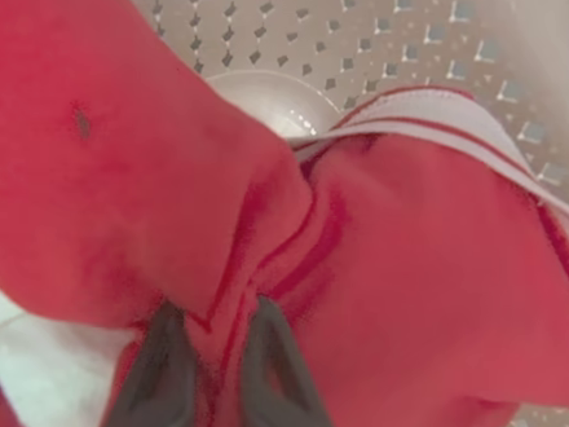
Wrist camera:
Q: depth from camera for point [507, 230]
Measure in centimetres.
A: about 14.8 cm
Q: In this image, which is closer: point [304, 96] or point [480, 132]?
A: point [480, 132]
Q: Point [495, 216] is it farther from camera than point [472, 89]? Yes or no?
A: no
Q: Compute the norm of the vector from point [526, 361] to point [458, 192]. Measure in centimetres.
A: about 4.0 cm
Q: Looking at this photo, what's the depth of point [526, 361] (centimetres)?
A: about 14.1 cm
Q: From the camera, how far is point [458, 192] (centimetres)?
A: about 14.6 cm
